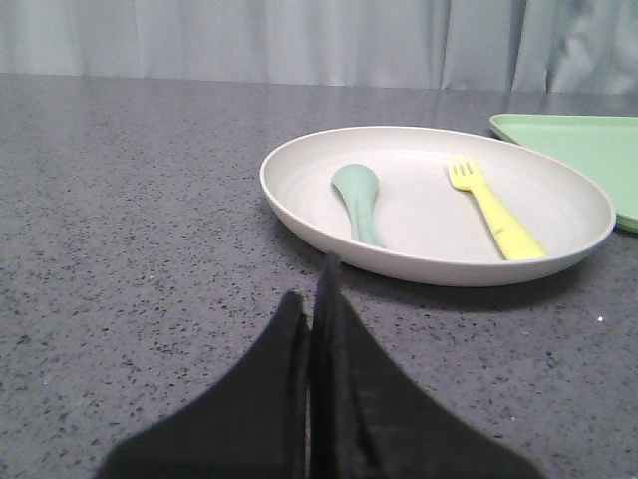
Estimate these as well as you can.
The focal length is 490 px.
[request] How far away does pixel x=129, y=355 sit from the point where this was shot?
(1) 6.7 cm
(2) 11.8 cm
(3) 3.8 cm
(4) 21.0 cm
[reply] (4)
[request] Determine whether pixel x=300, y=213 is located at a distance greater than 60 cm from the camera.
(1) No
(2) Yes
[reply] (1)
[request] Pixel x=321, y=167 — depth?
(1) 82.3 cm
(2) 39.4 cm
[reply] (2)
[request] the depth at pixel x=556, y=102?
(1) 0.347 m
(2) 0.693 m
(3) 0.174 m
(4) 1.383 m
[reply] (2)
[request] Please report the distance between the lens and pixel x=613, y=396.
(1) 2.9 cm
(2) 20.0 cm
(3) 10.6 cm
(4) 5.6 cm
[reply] (2)
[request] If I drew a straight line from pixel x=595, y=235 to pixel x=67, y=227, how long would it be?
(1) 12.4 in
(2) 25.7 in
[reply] (1)
